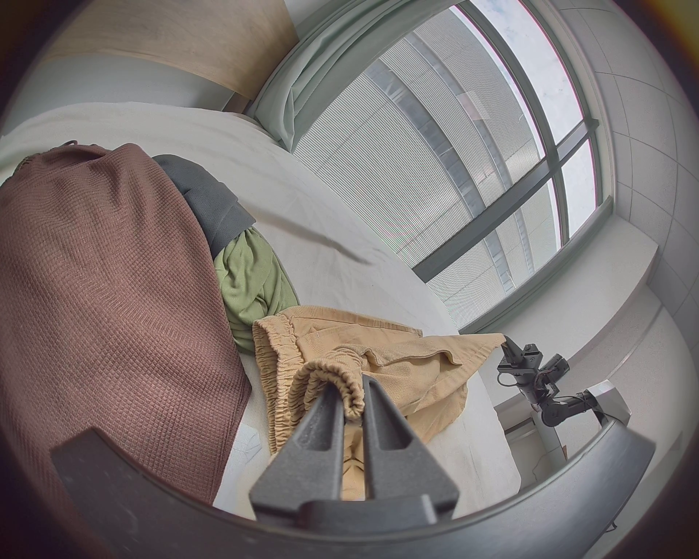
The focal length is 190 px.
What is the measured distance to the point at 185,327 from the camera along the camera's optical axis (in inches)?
4.03

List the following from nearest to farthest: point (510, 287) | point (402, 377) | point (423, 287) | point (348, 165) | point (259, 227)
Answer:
1. point (402, 377)
2. point (259, 227)
3. point (348, 165)
4. point (423, 287)
5. point (510, 287)

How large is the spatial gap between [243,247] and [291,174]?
51.9cm

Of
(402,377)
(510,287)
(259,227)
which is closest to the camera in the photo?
(402,377)

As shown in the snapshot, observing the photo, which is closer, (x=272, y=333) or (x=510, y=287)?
(x=272, y=333)

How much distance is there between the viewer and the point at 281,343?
141 mm

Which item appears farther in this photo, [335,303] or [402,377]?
[335,303]

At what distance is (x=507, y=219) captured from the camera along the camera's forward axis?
3.554 feet

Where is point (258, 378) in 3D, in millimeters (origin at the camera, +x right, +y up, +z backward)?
(-81, -87, -145)

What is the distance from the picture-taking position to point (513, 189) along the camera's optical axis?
992mm

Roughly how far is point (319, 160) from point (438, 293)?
4.280 feet

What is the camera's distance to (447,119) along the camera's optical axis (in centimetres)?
79.6

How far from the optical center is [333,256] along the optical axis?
40.9 cm

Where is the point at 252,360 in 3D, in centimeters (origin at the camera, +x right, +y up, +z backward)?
(-8.9, -7.3, -15.3)

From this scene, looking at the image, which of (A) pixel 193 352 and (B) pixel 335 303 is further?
(B) pixel 335 303

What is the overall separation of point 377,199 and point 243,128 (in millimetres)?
831

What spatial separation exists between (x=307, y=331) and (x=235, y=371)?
7.5cm

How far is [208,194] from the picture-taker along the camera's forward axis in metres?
0.158

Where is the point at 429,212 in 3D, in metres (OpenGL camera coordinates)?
(0.534, 0.458, -1.157)

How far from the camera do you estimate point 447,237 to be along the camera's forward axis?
1249mm

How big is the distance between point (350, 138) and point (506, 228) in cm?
126.5

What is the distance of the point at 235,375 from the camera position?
0.122 meters

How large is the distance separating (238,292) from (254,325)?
34 mm
